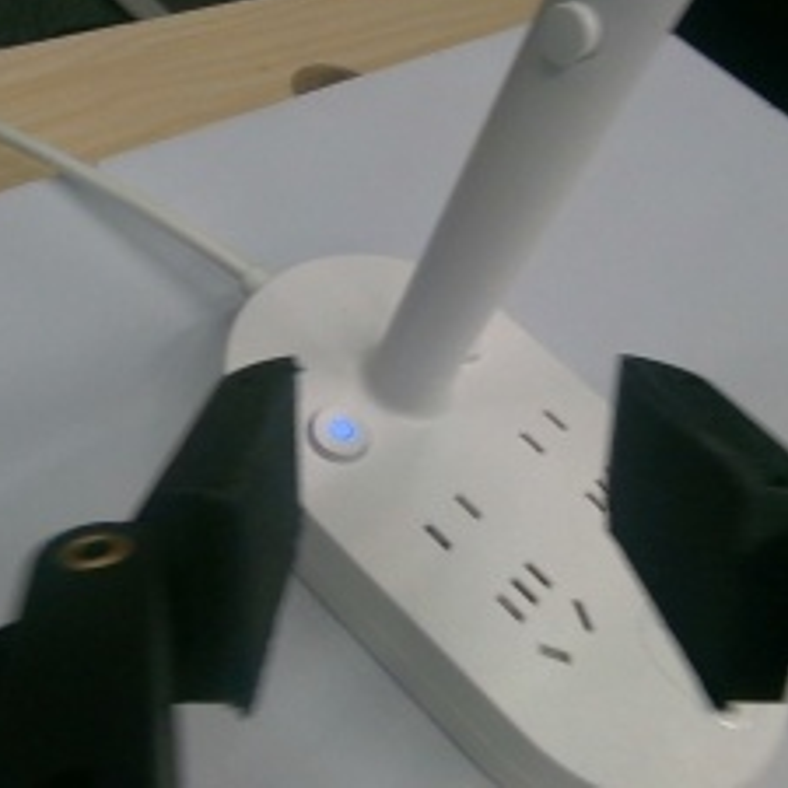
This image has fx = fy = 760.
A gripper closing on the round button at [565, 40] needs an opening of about 10 mm.
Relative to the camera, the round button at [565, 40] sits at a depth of 124 mm.
